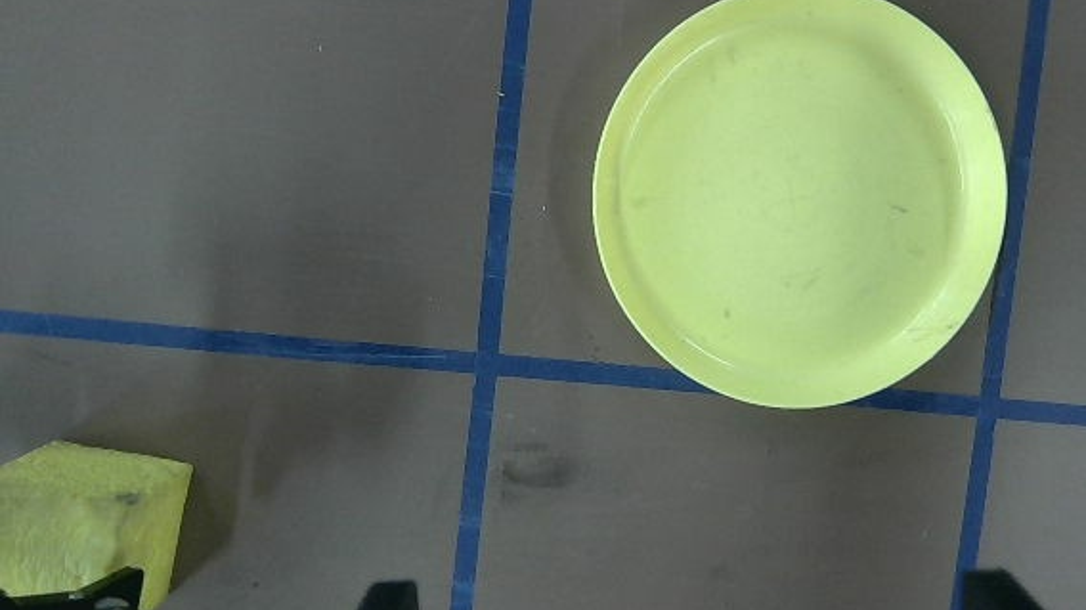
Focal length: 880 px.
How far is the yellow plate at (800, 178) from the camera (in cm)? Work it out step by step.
True size ≈ 18.3 cm
Opposite edges: (595, 195), (1004, 195)
Size in the image = 1004 − 595 = 409 px
Distance from the camera = focal length × true size ÷ size in the image = 880 × 18.3 ÷ 409 = 39.4 cm
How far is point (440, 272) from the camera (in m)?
0.392
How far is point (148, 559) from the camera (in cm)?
36.1
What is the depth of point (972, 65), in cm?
40.5
